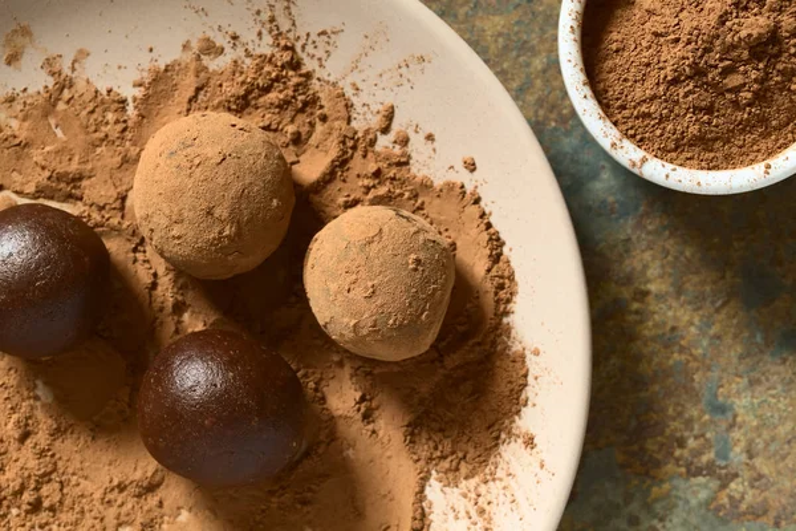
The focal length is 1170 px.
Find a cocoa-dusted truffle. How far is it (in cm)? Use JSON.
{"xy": [212, 195], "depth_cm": 20.3}
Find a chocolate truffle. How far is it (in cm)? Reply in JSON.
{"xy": [222, 410], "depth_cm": 20.3}
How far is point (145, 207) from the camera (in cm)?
20.8
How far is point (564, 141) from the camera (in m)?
0.24
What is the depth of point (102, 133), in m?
0.23
